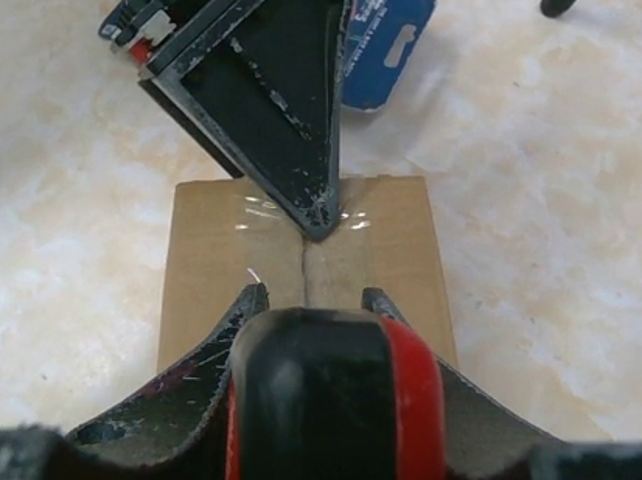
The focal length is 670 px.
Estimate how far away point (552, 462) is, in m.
0.038
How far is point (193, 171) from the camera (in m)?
0.400
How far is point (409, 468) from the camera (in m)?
0.070
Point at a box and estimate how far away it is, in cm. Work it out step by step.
Pixel: (240, 244)
Endpoints: (166, 273), (442, 270)
Span in the image = √((442 - 166)² + (273 - 270)²) = 276 px
Physical span ≈ 9.9 cm
Distance = focal length × physical span / span in the image = 670 × 9.9 / 276 = 24.0 cm
